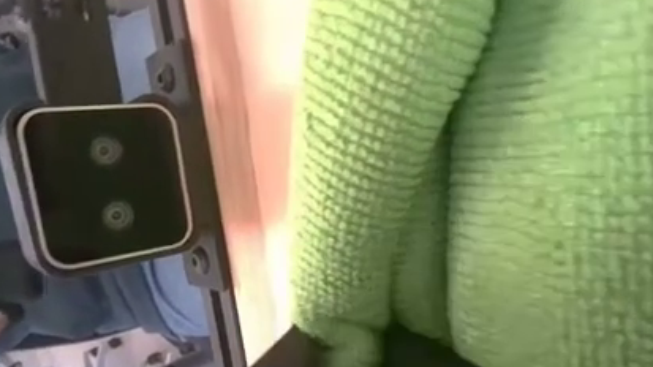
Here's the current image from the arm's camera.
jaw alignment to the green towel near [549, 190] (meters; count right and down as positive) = (0.025, -0.038)
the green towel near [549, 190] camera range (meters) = 0.073
